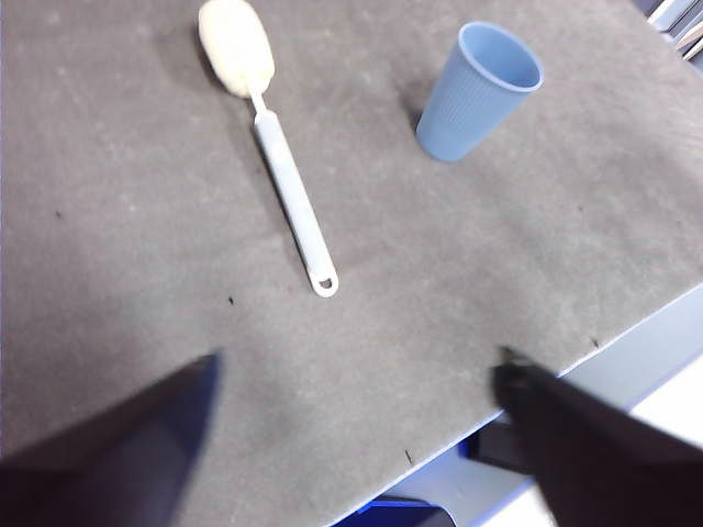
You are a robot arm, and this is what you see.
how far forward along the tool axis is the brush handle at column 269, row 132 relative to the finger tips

About 30.6 cm along the axis.

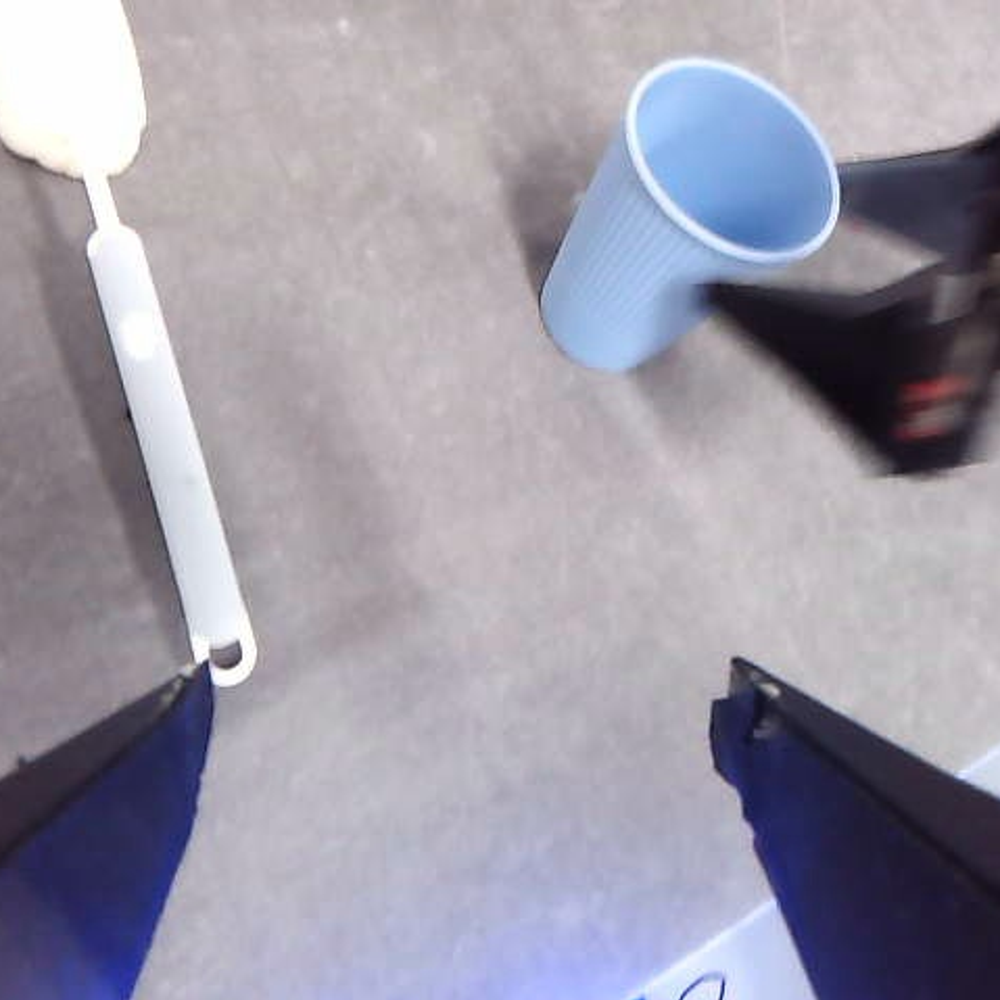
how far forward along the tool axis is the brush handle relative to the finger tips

About 21.7 cm along the axis.

